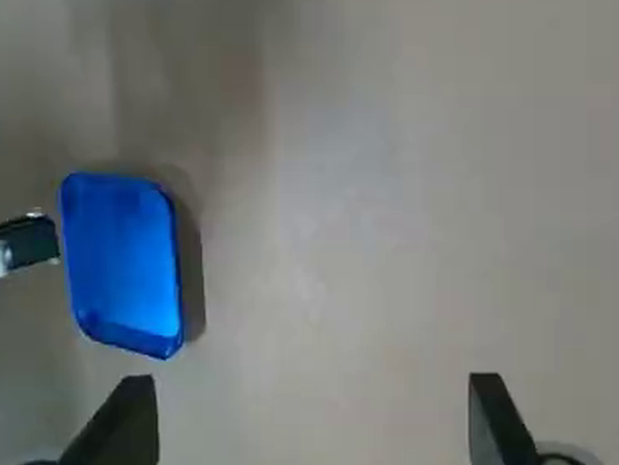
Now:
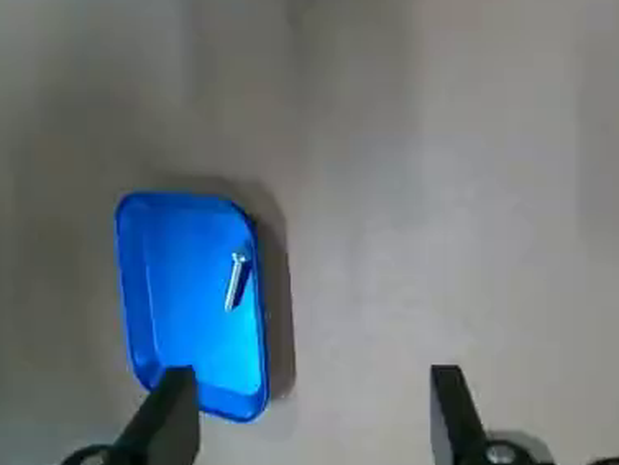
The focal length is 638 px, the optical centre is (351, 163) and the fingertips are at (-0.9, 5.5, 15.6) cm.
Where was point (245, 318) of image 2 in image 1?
[165, 278]
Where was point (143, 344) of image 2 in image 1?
[84, 299]
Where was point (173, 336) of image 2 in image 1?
[109, 292]
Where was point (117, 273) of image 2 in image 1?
[61, 239]
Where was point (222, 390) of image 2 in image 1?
[144, 332]
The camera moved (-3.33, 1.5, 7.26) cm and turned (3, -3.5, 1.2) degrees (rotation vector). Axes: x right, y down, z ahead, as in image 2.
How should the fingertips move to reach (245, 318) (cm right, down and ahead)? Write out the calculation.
Same point in image 1: (165, 278)
Lens distortion: small
Corrected for the turn = (165, 278) rotated by (-3, 3.5, -1.2) degrees = (208, 314)
Disparity in x = 208 - 245 = -37 px
Pixels from centre = 208 - 351 = -143 px
Depth = (focal length · move right - pixels from centre · move ahead) / disparity = (638 · (-3.33) - (-143) · 7.26) / (-37) = (-2124.54 - (-1038.18)) / (-37) = -1086.36 / (-37) = 29.4 cm
Right of the camera = (x - centre x) · depth / focal length = (245 - 351) · 29.4 / 638 = -4.9 cm
Down from the camera = (y - centre y) · depth / focal length = (318 - 163) · 29.4 / 638 = 7.1 cm
From the fingertips = (right, down, depth) - fingertips = (-4.9, 7.1, 29.4) - (-0.9, 5.5, 15.6) = (-4.0, 1.6, 13.8) cm
Between the fingers? no
